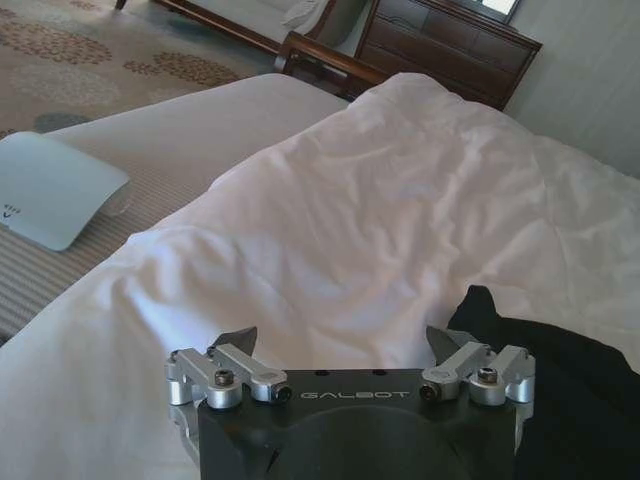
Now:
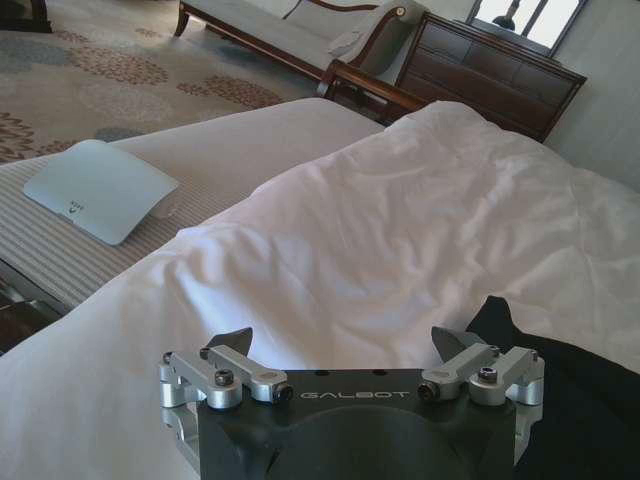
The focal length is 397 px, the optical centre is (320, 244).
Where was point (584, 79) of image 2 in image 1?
[540, 45]
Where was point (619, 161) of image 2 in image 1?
[574, 126]
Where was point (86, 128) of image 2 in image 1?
[23, 115]
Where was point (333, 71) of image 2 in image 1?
[290, 44]
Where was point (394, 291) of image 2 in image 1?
[371, 284]
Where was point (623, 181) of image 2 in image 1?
[578, 146]
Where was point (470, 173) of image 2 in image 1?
[438, 148]
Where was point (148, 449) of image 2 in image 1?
out of view
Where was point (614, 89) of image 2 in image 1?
[568, 55]
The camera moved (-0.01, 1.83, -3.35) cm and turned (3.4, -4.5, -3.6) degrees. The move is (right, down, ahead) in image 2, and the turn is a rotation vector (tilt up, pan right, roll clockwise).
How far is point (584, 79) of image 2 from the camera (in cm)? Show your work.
In image 1: (540, 45)
Lens distortion: small
Without the rotation = (540, 45) rotated by (-3.4, 4.5, 3.6) degrees = (588, 80)
Disparity in x = 588 − 584 = 4 px, too small to triangulate
Depth by eye ≈ 247.7 cm
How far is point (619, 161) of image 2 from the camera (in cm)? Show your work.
In image 1: (574, 126)
Lens distortion: small
Without the rotation = (574, 126) rotated by (-3.4, 4.5, 3.6) degrees = (623, 163)
Disparity in x = 623 − 619 = 4 px, too small to triangulate
Depth by eye ≈ 294.5 cm
